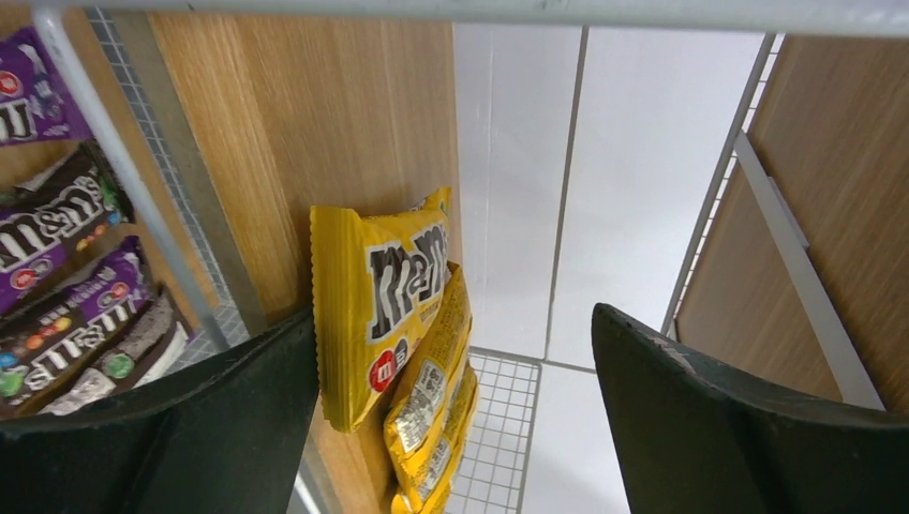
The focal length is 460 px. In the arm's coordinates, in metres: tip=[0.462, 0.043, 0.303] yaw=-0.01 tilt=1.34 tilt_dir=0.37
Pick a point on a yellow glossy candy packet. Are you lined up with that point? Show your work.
Yellow glossy candy packet: pixel (433, 489)
Spot straight below the gripper: (455, 316)
Gap right in the image ≈ 0.035 m (as if seen from straight overhead; perspective puts the point's pixel left of the landing spot)
Gap up in the image ≈ -0.150 m
Image right, in the arm's axes = (cos(yaw), sin(yaw)) = (cos(-0.01), sin(-0.01)) = (1.000, -0.010)
Image up, in the arm's axes = (-sin(yaw), cos(yaw)) = (0.010, 1.000)
Move = gap right · image right + gap up · image up = 0.035 · (1.000, -0.010) + (-0.150) · (0.010, 1.000) = (0.034, -0.150) m
Goal = tip + move = (0.462, 0.043) + (0.034, -0.150) = (0.496, -0.107) m
Length of the move = √(0.034² + (-0.150)²) = 0.154 m
Lined up (within 0.02 m)? 0.154 ≥ 0.02, so no
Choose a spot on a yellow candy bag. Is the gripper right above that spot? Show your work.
Yellow candy bag: pixel (380, 254)
Spot straight below the gripper: (455, 316)
Gap right in the image ≈ -0.003 m
Gap up in the image ≈ 0.022 m
Image right, in the arm's axes = (cos(yaw), sin(yaw)) = (cos(-0.01), sin(-0.01)) = (1.000, -0.010)
Image up, in the arm's axes = (-sin(yaw), cos(yaw)) = (0.010, 1.000)
Move = gap right · image right + gap up · image up = -0.003 · (1.000, -0.010) + 0.022 · (0.010, 1.000) = (-0.003, 0.022) m
Goal = tip + move = (0.462, 0.043) + (-0.003, 0.022) = (0.459, 0.065) m
Length of the move = √((-0.003)² + 0.022²) = 0.022 m
Lined up (within 0.02 m)? 0.022 ≥ 0.02, so no
